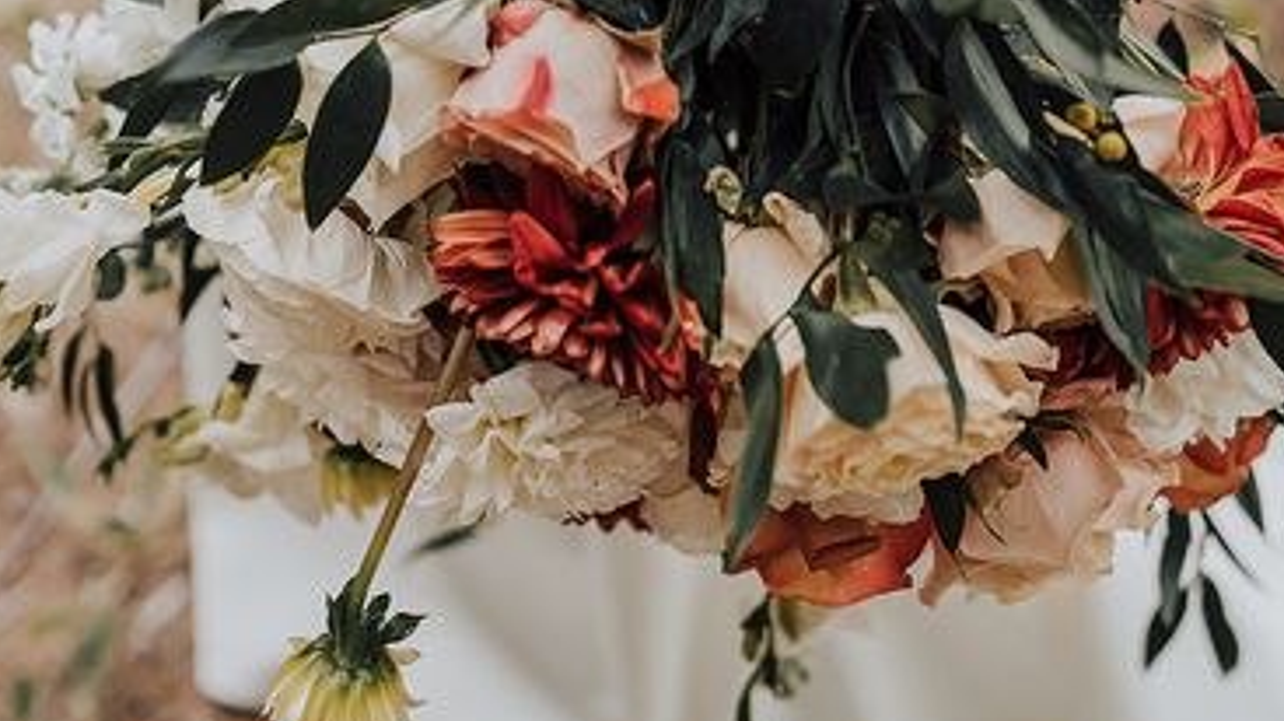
direct distance the point at (484, 75)–the bouquet stem @ (407, 474)	116 mm.
measured distance the point at (582, 467) to the point at (697, 229)	70 mm.
camera-to-bouquet stem @ (407, 474) distance	796 mm.
distance camera to the point at (697, 229)	740 mm.
depth reading for the point at (988, 362)	741 mm.
